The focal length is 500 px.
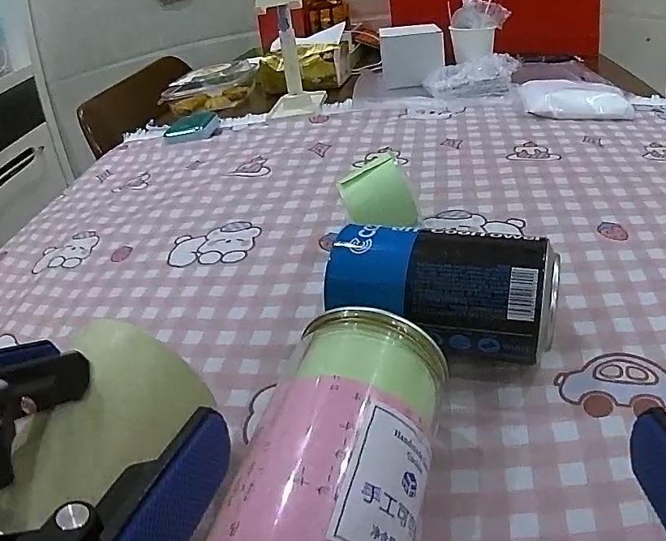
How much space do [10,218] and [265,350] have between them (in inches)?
50.91

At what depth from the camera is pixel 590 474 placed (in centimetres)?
18.6

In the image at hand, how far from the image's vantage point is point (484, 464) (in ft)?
0.673

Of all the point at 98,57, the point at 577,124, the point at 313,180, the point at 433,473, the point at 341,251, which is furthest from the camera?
the point at 98,57

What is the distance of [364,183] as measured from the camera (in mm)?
340

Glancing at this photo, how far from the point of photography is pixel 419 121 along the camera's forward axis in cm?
57.9

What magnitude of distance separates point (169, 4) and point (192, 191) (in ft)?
2.909

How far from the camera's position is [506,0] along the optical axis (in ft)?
2.604

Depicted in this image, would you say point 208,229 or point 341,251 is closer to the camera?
point 341,251

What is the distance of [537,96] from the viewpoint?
0.551 metres

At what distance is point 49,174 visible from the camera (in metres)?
1.358

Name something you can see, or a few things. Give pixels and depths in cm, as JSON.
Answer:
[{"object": "pink-and-green jar", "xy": [333, 489], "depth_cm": 14.1}, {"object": "blue-and-black can", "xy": [442, 296], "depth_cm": 22.6}]

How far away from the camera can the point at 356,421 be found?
161 millimetres

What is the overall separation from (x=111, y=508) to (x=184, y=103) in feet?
2.685

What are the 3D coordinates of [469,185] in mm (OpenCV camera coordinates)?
(118, -75, 424)

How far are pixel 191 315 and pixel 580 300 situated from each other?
255 mm

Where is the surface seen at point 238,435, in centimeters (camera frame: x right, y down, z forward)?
(-5.1, 8.4, 24.6)
